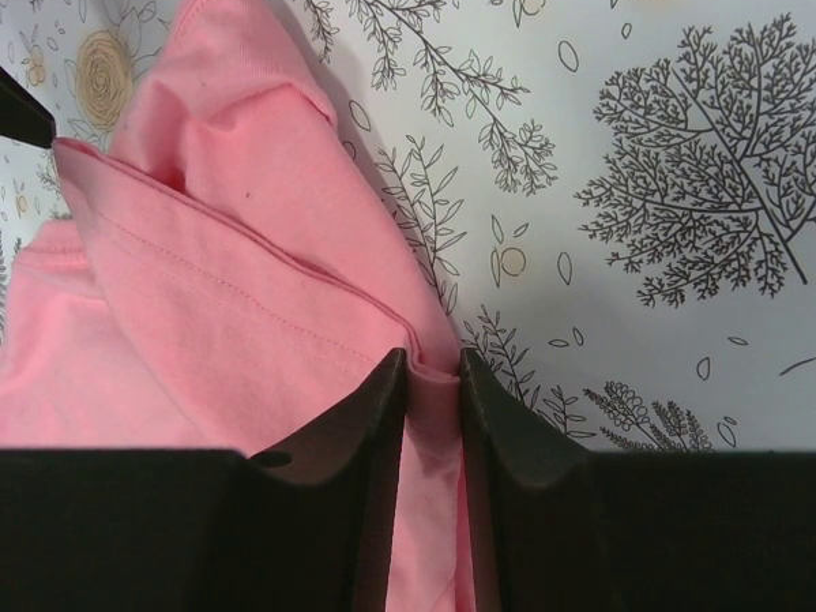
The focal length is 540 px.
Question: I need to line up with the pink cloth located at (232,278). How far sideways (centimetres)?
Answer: left: 6.2 cm

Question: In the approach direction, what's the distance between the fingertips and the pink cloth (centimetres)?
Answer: 2.7 cm

